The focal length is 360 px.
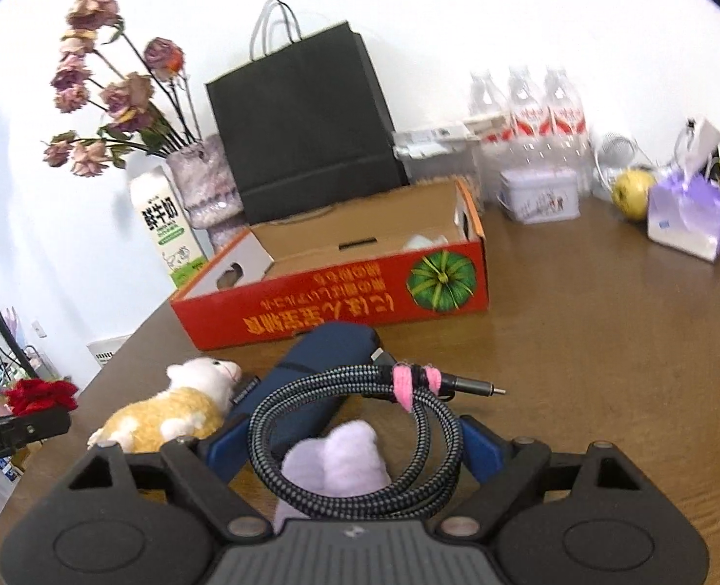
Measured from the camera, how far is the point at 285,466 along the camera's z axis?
17.9 cm

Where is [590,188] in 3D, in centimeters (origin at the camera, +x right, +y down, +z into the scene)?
(37.8, -18.4, 49.6)

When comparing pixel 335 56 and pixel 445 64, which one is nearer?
pixel 335 56

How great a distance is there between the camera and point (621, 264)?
31.2cm

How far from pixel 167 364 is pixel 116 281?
0.664 m

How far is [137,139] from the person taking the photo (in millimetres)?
541

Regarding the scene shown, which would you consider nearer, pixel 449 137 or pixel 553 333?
pixel 553 333

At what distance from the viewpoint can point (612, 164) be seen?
44.2 cm

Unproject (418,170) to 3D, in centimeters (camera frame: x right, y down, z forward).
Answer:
(8.4, -17.6, 49.7)

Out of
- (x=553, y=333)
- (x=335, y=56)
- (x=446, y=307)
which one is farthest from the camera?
(x=335, y=56)

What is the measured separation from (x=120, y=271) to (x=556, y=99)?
3.481 feet

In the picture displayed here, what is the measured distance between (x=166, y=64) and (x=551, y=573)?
1.939 ft

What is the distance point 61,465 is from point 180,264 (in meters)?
0.396

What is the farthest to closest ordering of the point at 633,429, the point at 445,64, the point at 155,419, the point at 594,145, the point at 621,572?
the point at 445,64 > the point at 594,145 > the point at 155,419 > the point at 633,429 > the point at 621,572

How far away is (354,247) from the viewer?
532mm

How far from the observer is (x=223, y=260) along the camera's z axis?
1.543 feet

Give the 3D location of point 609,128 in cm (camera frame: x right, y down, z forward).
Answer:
(38.1, -26.7, 42.0)

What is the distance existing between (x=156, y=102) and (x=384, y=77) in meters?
0.419

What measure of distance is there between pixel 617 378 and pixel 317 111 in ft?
1.538

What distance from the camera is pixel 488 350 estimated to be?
0.266 metres

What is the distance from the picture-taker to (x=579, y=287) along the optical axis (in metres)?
0.301

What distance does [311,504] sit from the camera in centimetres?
9.4

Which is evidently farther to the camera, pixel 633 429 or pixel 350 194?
pixel 350 194
